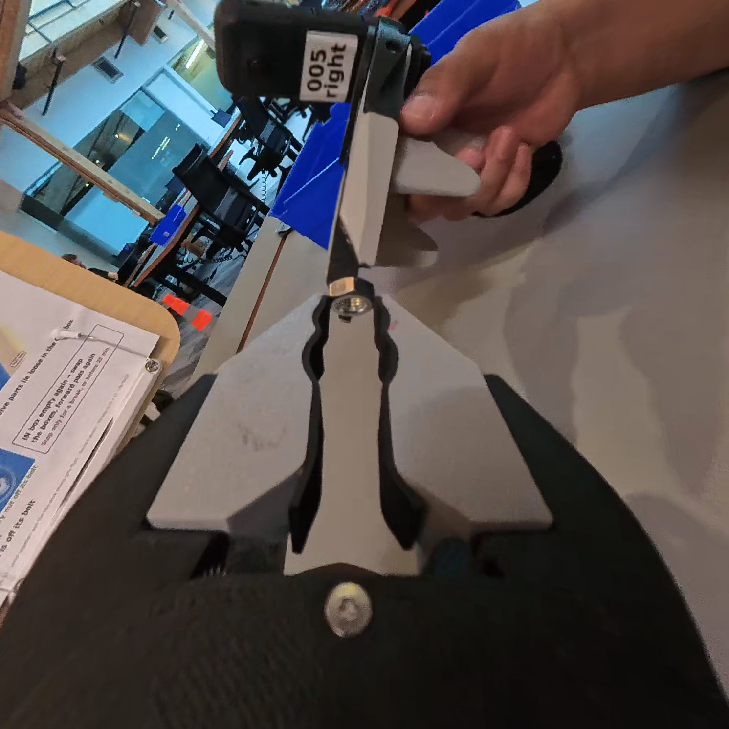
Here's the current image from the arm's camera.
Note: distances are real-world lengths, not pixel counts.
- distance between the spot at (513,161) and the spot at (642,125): 134mm
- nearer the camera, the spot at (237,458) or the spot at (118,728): the spot at (118,728)
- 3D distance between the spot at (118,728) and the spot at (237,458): 38mm
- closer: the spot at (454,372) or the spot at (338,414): the spot at (454,372)
